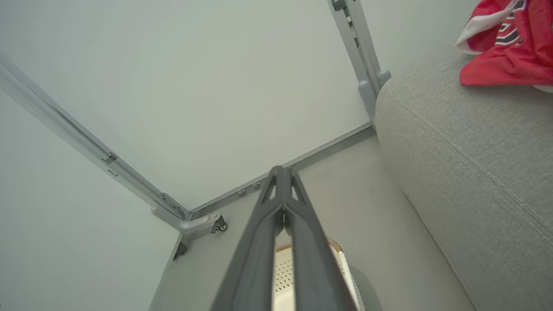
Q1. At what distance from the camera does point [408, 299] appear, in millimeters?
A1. 410

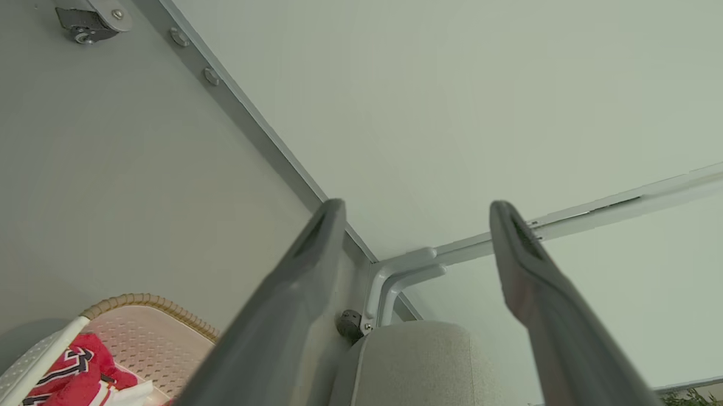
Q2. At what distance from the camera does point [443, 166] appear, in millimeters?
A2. 738

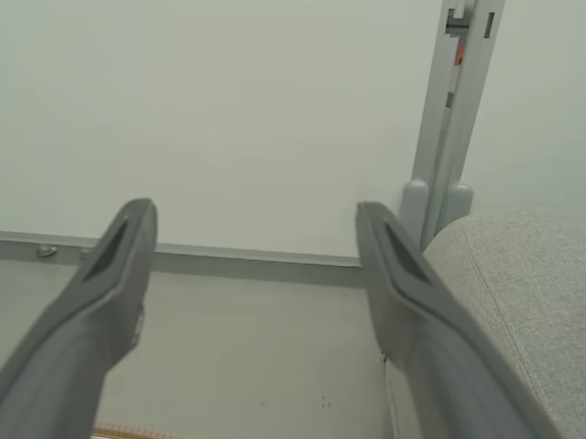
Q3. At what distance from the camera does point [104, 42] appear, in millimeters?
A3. 695

